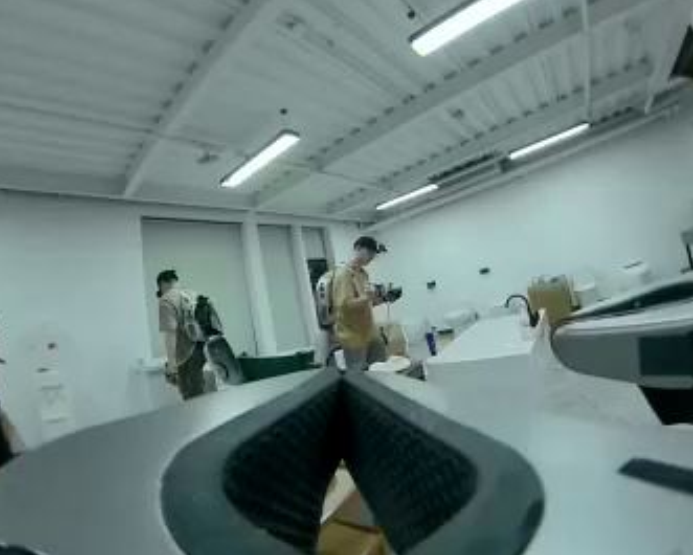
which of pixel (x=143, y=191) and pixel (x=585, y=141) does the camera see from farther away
I'd go with pixel (x=585, y=141).
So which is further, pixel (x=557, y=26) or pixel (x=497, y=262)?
My answer is pixel (x=497, y=262).
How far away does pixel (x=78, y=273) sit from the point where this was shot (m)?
About 2.69 m.
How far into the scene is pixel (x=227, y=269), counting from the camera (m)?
Roughly 4.22 m.
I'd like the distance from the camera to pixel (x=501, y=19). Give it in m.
1.76 m.
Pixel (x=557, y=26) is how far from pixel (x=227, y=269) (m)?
It comes to 4.57 m.
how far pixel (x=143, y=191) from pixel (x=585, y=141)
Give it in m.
Somewhere around 5.98 m.
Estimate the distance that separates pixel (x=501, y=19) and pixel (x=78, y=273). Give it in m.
Approximately 4.50 m.
